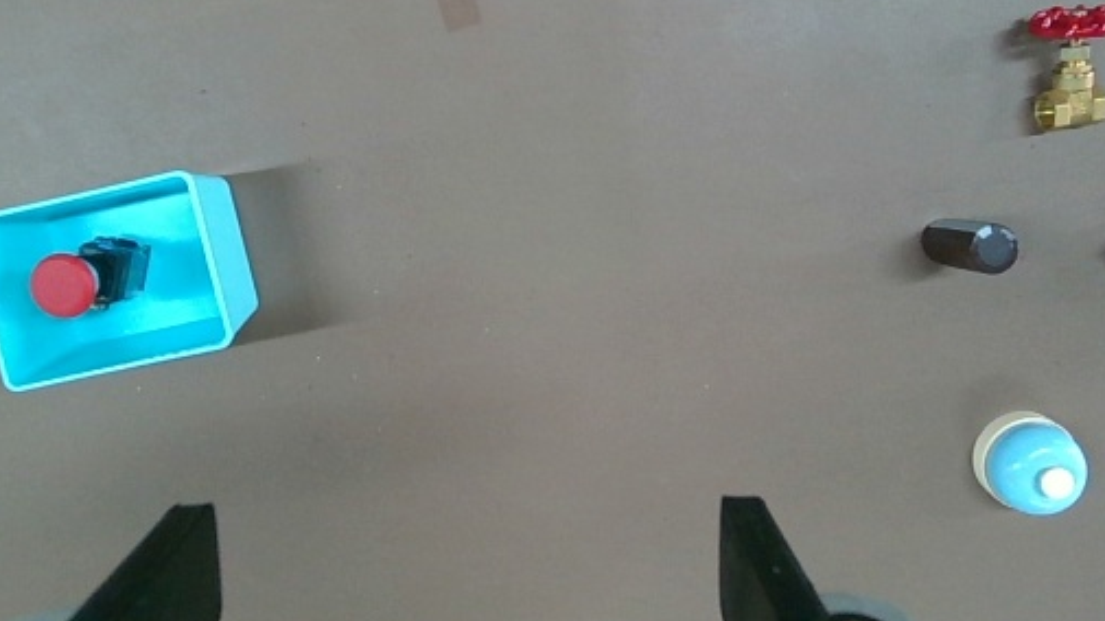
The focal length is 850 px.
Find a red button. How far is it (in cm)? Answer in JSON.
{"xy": [66, 278], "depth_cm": 49.0}
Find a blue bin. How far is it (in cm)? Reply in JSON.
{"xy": [42, 342], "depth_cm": 53.5}
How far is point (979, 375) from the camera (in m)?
0.560
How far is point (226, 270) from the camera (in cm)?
51.8
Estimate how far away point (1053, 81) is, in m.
0.531
